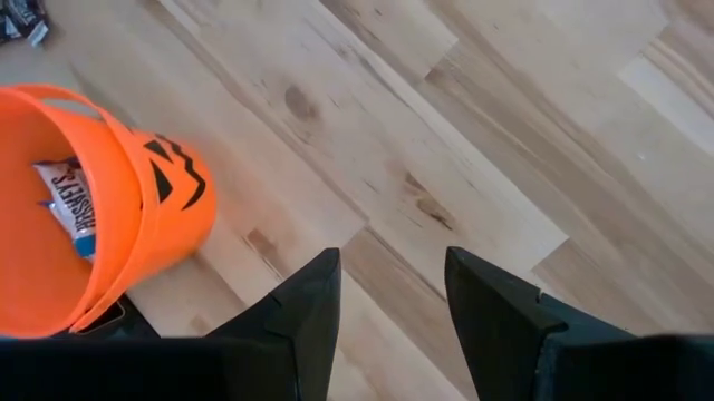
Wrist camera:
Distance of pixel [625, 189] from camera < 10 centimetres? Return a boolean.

false

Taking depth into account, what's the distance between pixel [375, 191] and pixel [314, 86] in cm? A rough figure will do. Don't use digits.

nine centimetres

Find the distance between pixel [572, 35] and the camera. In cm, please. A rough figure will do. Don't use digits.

twenty-three centimetres

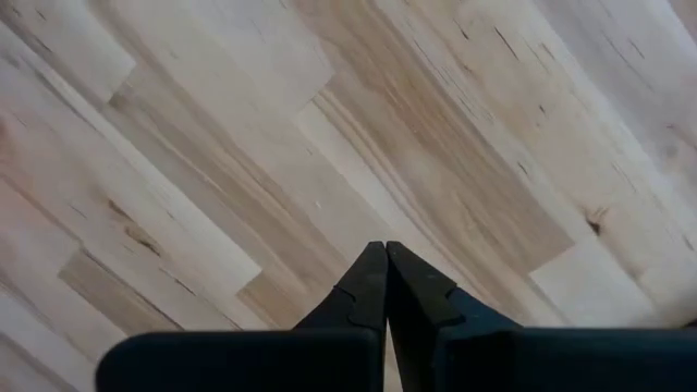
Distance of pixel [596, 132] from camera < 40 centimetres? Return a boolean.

true

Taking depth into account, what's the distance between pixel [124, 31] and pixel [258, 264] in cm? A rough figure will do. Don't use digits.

sixteen centimetres

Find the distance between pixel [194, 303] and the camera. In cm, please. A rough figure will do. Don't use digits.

twenty-six centimetres

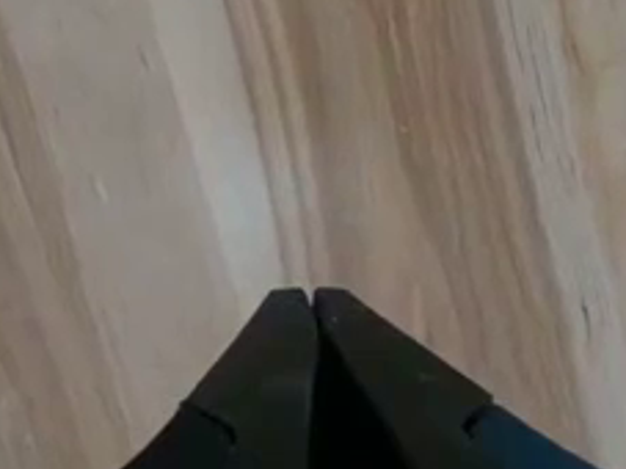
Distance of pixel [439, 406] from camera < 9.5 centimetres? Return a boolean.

true

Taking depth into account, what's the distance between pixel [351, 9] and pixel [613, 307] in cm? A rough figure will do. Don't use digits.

ten centimetres

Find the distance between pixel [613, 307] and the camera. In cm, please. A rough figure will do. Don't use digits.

twenty-three centimetres

